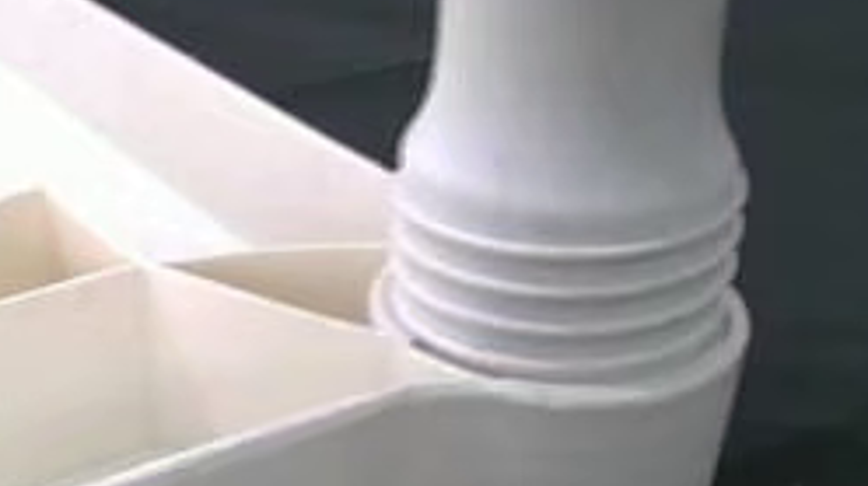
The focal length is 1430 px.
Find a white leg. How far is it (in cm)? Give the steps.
Position in the image: (572, 187)
Edge pixels: (424, 101), (730, 137)
Apparent size = √((730 − 424)² + (137 − 101)²) = 308 px
True size ≈ 4.0 cm
Depth = focal length × true size / apparent size = 1430 × 4.0 / 308 = 18.6 cm
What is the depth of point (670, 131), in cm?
17.6
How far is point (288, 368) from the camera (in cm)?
20.3
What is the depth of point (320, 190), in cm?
25.7
